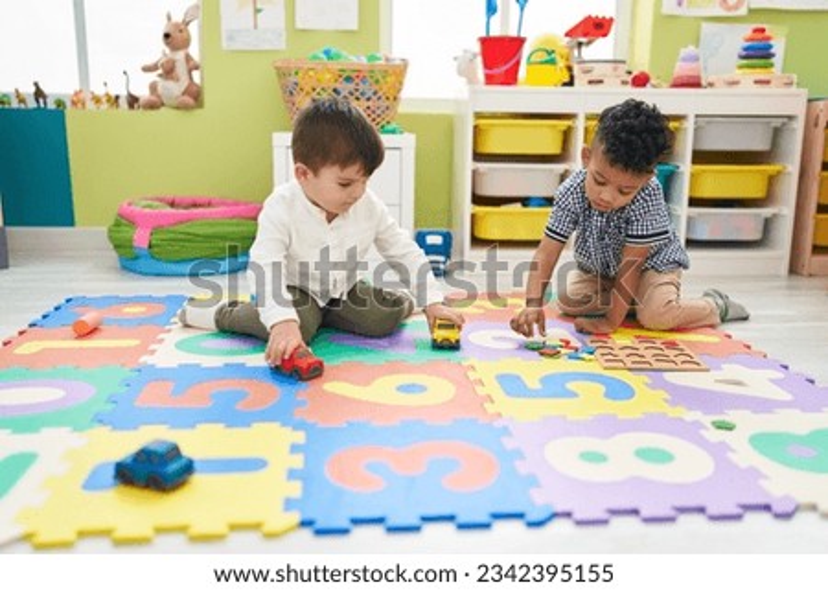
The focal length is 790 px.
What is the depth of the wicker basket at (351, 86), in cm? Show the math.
Endpoints: (275, 74), (406, 72)
Real size: about 37.9 cm
Apparent size = sqrt((406 - 275)^2 + (74 - 72)^2) = 131 px
Distance = focal length * real size / apparent size = 790 * 37.9 / 131 = 228.6 cm
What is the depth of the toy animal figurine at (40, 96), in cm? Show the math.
Endpoints: (37, 81), (38, 107)
Real size: about 8.7 cm
Apparent size = sqrt((38 - 37)^2 + (107 - 81)^2) = 26 px
Distance = focal length * real size / apparent size = 790 * 8.7 / 26 = 264.3 cm
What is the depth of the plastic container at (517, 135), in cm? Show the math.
Endpoints: (473, 136), (565, 138)
Real size: about 27.2 cm
Apparent size = sqrt((565 - 473)^2 + (138 - 136)^2) = 92 px
Distance = focal length * real size / apparent size = 790 * 27.2 / 92 = 233.6 cm
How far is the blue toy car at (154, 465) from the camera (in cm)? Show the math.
Endpoints: (114, 465), (193, 465)
Real size: about 8.9 cm
Apparent size = 193 - 114 = 79 px
Distance = focal length * real size / apparent size = 790 * 8.9 / 79 = 89.0 cm
